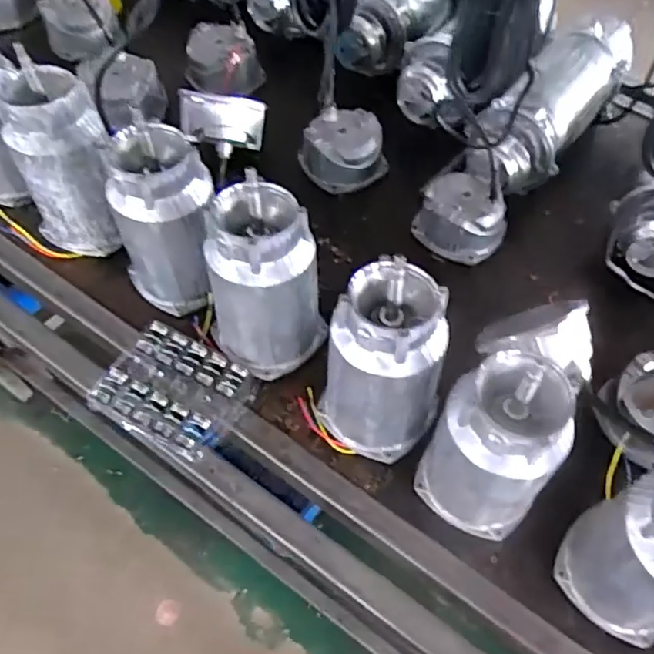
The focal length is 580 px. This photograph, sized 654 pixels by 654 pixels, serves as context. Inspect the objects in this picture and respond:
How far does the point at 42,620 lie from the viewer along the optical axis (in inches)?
51.73

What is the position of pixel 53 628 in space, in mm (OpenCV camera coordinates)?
(-604, 673, 1306)

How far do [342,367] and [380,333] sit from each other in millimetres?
71

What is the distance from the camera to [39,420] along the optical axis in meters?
1.607

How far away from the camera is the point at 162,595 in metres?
1.350

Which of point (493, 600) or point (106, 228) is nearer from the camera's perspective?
point (493, 600)

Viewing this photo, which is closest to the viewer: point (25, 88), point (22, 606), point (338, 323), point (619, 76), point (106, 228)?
point (338, 323)

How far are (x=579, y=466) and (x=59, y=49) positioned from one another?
1.166 m

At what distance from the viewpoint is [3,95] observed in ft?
2.497

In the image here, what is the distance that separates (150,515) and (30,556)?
0.896ft

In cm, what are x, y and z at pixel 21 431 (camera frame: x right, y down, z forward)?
(-77.8, 27.3, 155.3)

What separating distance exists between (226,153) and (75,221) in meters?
0.254

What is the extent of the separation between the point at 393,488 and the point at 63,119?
594 mm

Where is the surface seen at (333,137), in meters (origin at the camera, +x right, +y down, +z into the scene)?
(0.014, -0.302, 0.968)

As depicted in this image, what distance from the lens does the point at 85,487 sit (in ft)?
4.895

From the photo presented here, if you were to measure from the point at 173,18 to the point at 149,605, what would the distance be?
120.7 centimetres

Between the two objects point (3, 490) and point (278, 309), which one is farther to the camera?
point (3, 490)

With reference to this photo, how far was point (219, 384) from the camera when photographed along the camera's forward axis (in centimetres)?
73.4

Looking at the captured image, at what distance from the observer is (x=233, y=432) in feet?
2.341

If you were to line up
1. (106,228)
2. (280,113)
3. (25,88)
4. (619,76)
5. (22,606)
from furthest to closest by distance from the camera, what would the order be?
(22,606), (280,113), (619,76), (106,228), (25,88)

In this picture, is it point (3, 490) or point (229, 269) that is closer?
point (229, 269)

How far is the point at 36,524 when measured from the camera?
138.9 cm

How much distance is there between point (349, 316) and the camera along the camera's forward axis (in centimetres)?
56.4
